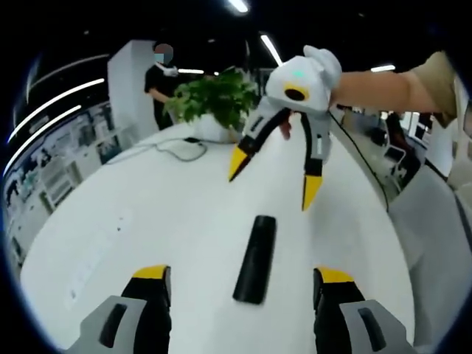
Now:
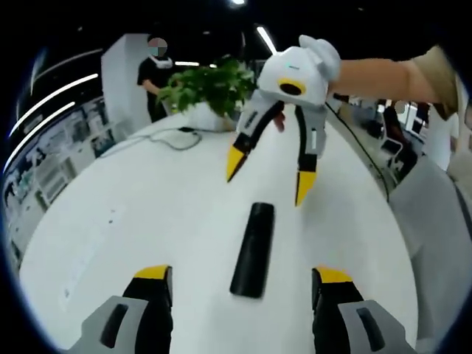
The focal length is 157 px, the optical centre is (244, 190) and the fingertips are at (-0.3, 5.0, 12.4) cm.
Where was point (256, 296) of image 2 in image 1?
[257, 303]
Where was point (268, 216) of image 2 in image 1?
[270, 227]
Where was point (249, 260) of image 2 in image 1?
[251, 269]
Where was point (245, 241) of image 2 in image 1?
[248, 251]
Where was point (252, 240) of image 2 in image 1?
[255, 250]
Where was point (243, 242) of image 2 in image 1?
[246, 252]
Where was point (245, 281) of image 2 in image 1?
[248, 288]
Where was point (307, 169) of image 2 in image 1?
[313, 174]
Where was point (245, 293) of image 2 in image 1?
[247, 299]
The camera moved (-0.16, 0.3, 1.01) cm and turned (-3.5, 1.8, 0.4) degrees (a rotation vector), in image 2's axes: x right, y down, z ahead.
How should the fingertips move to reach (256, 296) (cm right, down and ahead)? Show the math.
In image 1: (257, 303)
Lens distortion: too large to triangulate
Estimated depth: about 14.3 cm
Right of the camera: about 1.3 cm
Down from the camera: about 11.6 cm
Offset = (right, down, depth) - fingertips = (1.3, 11.6, 14.3) - (-0.3, 5.0, 12.4) = (1.6, 6.6, 1.9) cm
Between the fingers? no
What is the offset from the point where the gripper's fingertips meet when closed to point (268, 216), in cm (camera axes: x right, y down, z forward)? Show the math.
In image 1: (270, 227)
Lens distortion: small
With the camera's turn undone = (270, 227) rotated by (3.5, -1.8, -0.4) degrees = (265, 217)
Shift in x = 265 - 268 = -3 px, too small to triangulate
Estimated depth: about 23.1 cm
Right of the camera = (x - centre x) * depth / focal length = (268 - 244) * 23.1 / 157 = 3.5 cm
Down from the camera = (y - centre y) * depth / focal length = (216 - 190) * 23.1 / 157 = 3.8 cm
Offset = (right, down, depth) - fingertips = (3.5, 3.8, 23.1) - (-0.3, 5.0, 12.4) = (3.8, -1.2, 10.7) cm
Between the fingers? no
